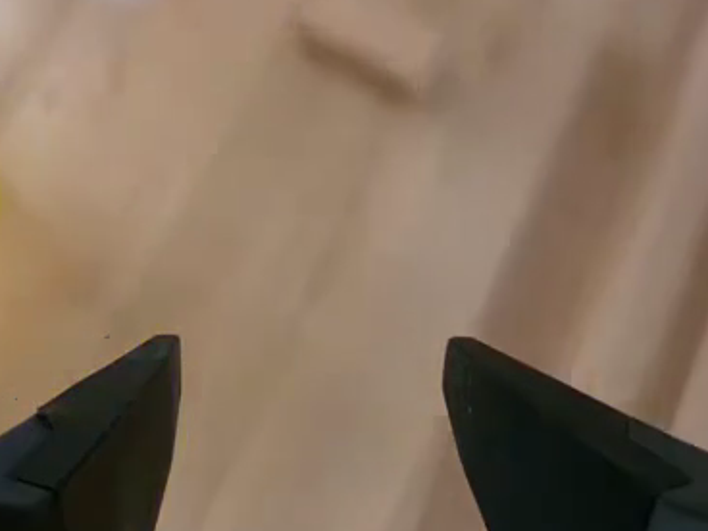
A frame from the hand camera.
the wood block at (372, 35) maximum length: 6.7 cm
